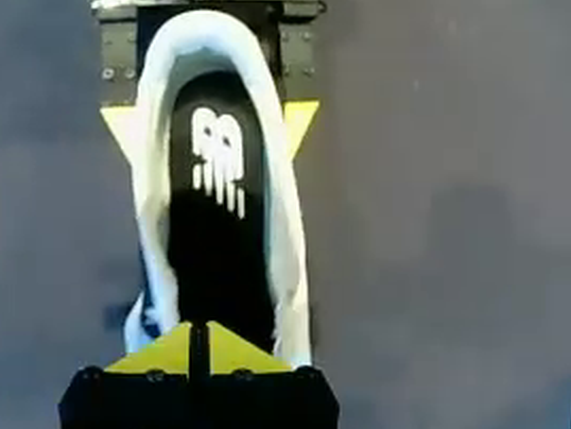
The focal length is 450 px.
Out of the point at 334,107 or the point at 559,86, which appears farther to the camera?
the point at 559,86

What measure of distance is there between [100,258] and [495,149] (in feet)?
0.97

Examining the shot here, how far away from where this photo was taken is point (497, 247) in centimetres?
32.0

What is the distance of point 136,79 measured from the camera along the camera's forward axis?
0.22m

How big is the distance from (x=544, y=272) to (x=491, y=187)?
9.4 cm

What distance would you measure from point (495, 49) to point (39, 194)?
1.180 ft

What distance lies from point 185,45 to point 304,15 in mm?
100

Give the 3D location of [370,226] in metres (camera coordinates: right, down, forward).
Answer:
(0.058, 0.009, 0.301)

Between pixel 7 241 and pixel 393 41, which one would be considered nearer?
pixel 7 241

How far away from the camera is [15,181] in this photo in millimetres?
260

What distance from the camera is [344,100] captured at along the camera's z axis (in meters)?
0.29

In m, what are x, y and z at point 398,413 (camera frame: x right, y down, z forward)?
(0.091, 0.152, 0.312)

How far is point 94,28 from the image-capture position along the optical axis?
0.27 metres

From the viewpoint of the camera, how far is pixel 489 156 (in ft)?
1.04

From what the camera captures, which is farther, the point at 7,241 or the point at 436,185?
the point at 436,185

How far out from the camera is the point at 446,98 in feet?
1.01

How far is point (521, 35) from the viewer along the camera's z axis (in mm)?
321

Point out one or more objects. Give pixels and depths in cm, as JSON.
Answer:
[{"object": "insole", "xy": [219, 181], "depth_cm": 24.4}]
